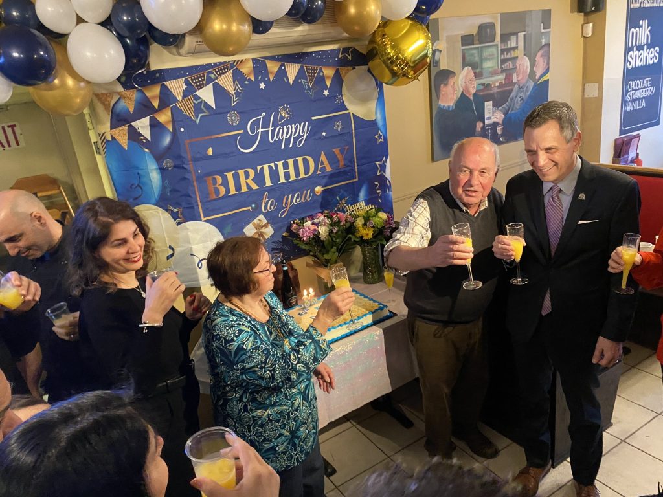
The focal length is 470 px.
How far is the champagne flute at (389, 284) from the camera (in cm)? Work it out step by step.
Edge pixels: (388, 268), (389, 302)
Actual size: about 20.8 cm
Size in pixels = sqrt((389 - 388)^2 + (302 - 268)^2) = 34 px
Distance = focal length * actual size / size in pixels = 470 * 20.8 / 34 = 287.5 cm
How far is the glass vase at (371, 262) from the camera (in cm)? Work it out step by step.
Edge pixels: (371, 246), (374, 284)
Actual size: about 25.0 cm
Size in pixels = sqrt((374 - 371)^2 + (284 - 246)^2) = 38 px
Distance = focal length * actual size / size in pixels = 470 * 25.0 / 38 = 309.2 cm
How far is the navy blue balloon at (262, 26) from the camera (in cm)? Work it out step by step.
Edge pixels: (251, 24), (273, 24)
Actual size: about 10.4 cm
Size in pixels = 273 - 251 = 22 px
Distance = focal length * actual size / size in pixels = 470 * 10.4 / 22 = 222.2 cm
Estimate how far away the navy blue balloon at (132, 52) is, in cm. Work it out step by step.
Edge pixels: (128, 37), (128, 74)
Actual size: about 16.7 cm
Size in pixels = 74 - 37 = 37 px
Distance = focal length * actual size / size in pixels = 470 * 16.7 / 37 = 212.1 cm
